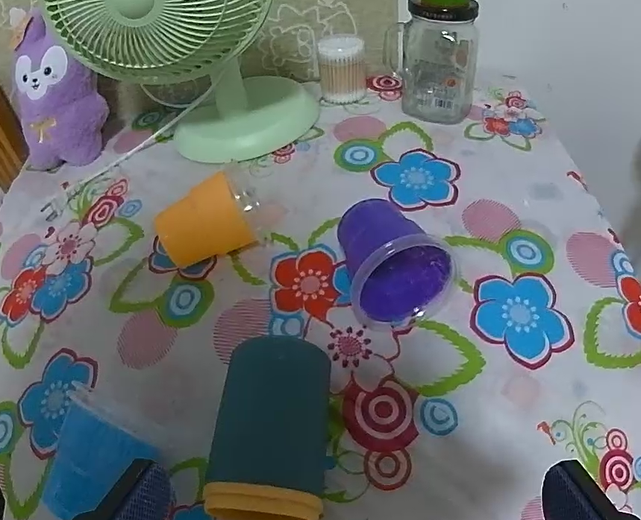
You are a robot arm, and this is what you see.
Input: At which pixel can you see the orange cup, and how far away, in millimeters?
Output: [207, 220], 355 mm
Input: At which pixel can you see a green fan, and how far away, in millimeters?
Output: [166, 12], 321 mm
